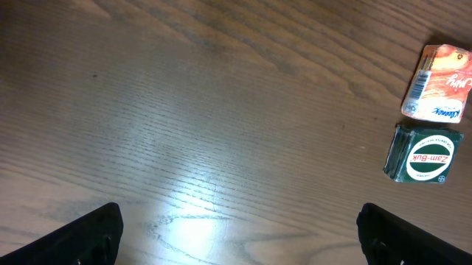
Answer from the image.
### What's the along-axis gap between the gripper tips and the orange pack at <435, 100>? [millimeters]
160 millimeters

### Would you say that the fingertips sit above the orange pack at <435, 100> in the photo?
No

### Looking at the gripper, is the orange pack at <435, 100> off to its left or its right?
Right

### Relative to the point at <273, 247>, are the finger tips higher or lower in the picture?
Higher

